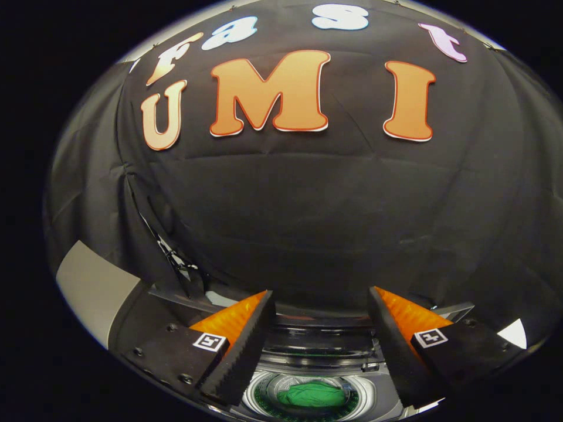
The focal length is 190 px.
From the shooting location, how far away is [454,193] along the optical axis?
1.482ft

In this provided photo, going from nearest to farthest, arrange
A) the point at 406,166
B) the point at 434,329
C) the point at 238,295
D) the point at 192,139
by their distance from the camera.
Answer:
1. the point at 434,329
2. the point at 406,166
3. the point at 192,139
4. the point at 238,295

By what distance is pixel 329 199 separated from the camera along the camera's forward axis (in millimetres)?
607

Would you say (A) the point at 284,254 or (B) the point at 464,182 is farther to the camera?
(A) the point at 284,254

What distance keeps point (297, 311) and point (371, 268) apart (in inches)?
22.37

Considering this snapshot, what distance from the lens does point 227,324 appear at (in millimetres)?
95

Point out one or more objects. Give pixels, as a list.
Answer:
- washing machine drum (260, 393)

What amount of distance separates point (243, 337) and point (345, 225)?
2.005 ft

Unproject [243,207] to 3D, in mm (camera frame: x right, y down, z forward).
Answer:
(-148, -15, 727)

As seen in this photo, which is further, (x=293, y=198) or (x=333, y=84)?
(x=293, y=198)

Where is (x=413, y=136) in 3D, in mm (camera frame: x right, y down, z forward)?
(367, -262, 423)

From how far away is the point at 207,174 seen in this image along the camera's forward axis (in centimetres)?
69.3

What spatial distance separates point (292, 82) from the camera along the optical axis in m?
0.441

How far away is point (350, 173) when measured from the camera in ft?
1.785

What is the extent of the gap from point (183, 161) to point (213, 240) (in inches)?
17.69

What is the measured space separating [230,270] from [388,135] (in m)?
1.025

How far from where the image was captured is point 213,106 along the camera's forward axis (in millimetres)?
535

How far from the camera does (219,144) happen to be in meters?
0.610
